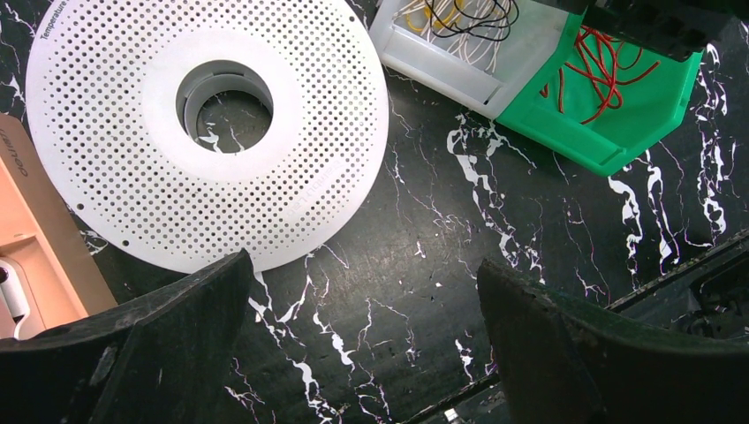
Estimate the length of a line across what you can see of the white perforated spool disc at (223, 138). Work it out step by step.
Physical size ~ 19.4 cm
Opposite edges: (33, 138), (386, 138)
Size in the image = 386 - 33 = 353 px
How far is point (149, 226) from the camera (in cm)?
21.3
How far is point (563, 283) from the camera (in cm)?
35.9
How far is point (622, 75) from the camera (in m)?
0.34
